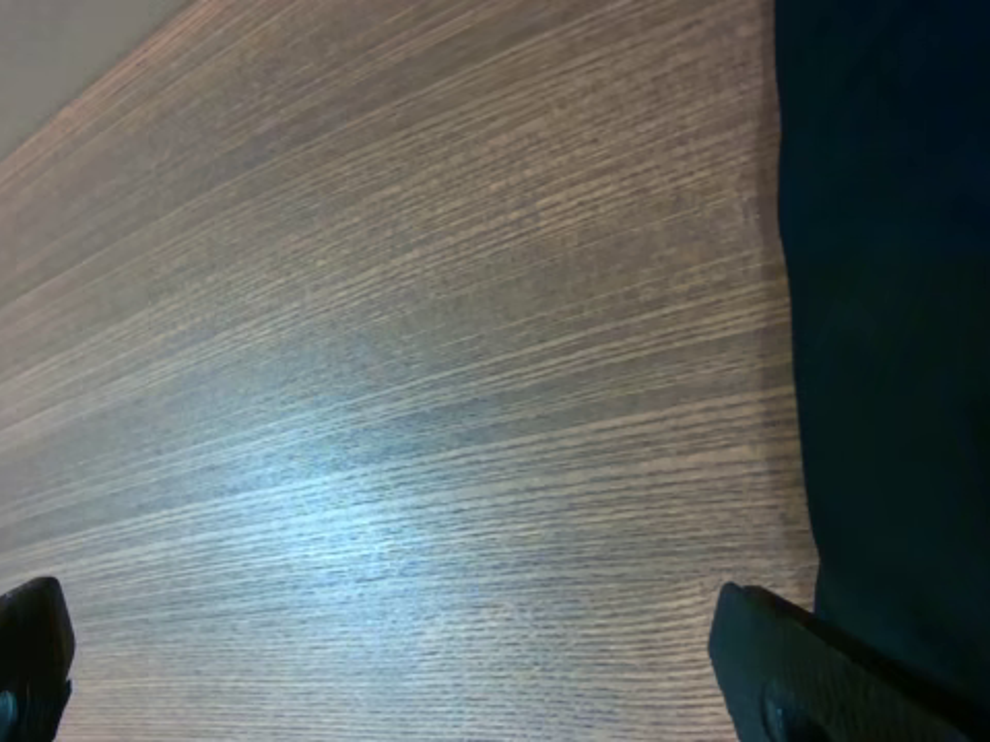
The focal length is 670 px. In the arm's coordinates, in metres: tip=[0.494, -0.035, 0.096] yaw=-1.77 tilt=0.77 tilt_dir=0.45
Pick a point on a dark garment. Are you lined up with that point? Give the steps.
Dark garment: at (929, 310)
Going straight down, the gripper lands at: (599, 548)
Gap right in the image ≈ 0.077 m
Gap up in the image ≈ 0.056 m
Image right, in the arm's axes = (cos(yaw), sin(yaw)) = (cos(-1.77), sin(-1.77)) = (-0.198, -0.980)
Image up, in the arm's axes = (-sin(yaw), cos(yaw)) = (0.980, -0.198)
Move = gap right · image right + gap up · image up = 0.077 · (-0.198, -0.980) + 0.056 · (0.980, -0.198) = (0.040, -0.087) m
New position = tip + move = (0.494, -0.035) + (0.040, -0.087) = (0.534, -0.122) m
Distance to move = √(0.040² + (-0.087)²) = 0.096 m
Lined up (within 0.02 m)? 0.096 ≥ 0.02, so no
